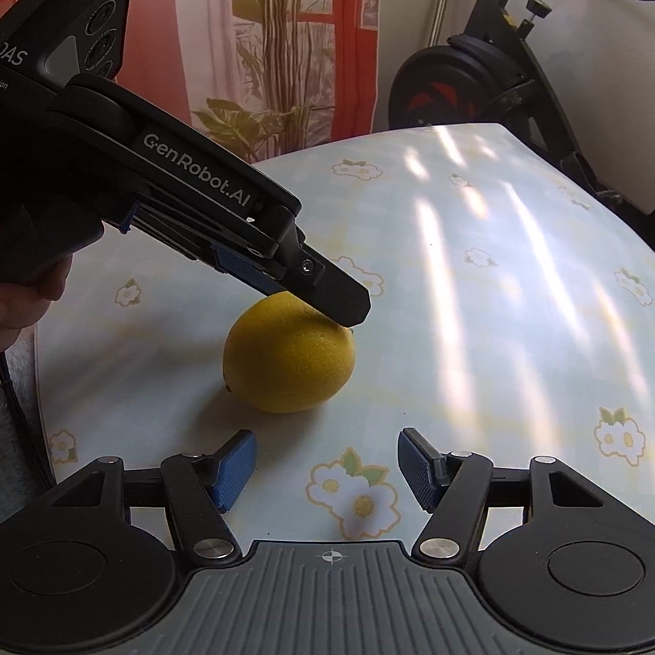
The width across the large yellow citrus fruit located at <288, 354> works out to 48mm.
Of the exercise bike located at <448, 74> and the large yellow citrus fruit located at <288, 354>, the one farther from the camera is the exercise bike.
